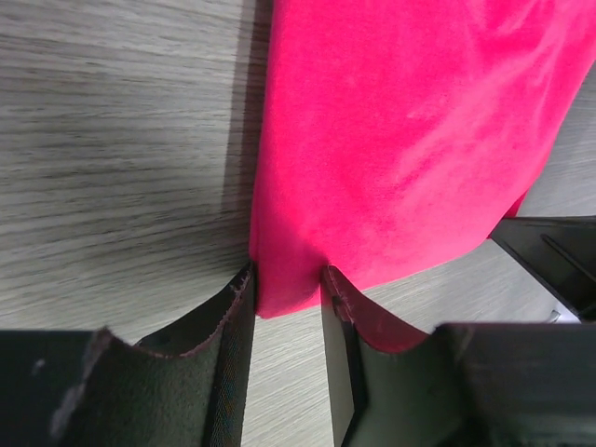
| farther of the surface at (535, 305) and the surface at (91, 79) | The surface at (535, 305) |
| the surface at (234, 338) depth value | 8.6 centimeters |
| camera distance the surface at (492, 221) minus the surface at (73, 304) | 12.2 centimeters |
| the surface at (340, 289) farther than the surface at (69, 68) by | 2.5 centimeters |
